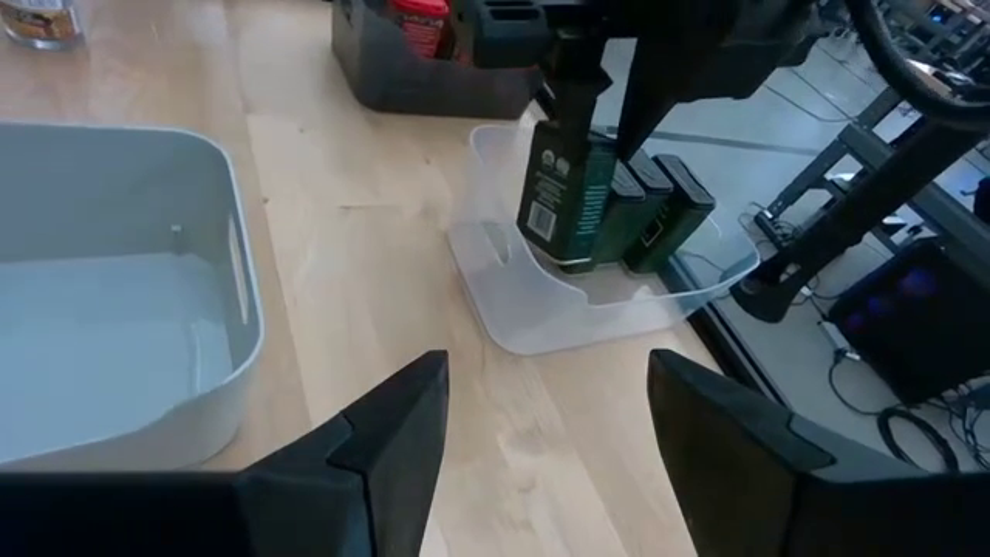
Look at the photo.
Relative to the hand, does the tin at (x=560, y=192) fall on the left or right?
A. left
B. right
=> B
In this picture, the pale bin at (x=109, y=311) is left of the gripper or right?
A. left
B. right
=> A
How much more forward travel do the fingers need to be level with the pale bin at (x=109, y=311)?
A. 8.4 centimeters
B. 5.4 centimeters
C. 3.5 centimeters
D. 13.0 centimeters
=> D
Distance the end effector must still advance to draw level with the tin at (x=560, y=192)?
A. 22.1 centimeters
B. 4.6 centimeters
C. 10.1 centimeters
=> A
